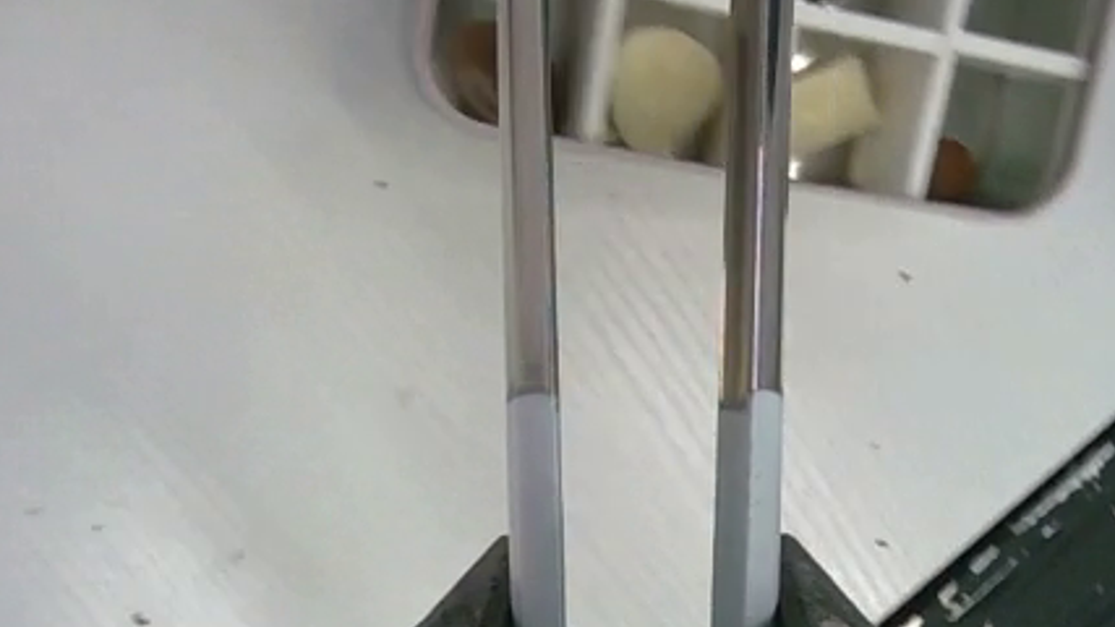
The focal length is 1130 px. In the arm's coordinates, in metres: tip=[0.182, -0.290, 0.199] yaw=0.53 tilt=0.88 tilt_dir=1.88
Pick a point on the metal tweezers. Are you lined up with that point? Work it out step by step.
Metal tweezers: at (755, 97)
Going straight down, the gripper lands at: (490, 462)
Error right in the picture: about 0.003 m
Error up in the picture: about 0.052 m
Picture right, in the arm's axes = (cos(yaw), sin(yaw)) = (cos(0.53), sin(0.53)) = (0.863, 0.506)
Picture up, in the arm's axes = (-sin(yaw), cos(yaw)) = (-0.506, 0.863)
Move = error right * picture right + error up * picture up = 0.003 * (0.863, 0.506) + 0.052 * (-0.506, 0.863) = (-0.024, 0.046) m
Target = tip + move = (0.182, -0.290) + (-0.024, 0.046) = (0.158, -0.244) m
Distance to move = sqrt((-0.024)^2 + 0.046^2) = 0.052 m
Lined up (within 0.02 m)? 0.052 >= 0.02, so no
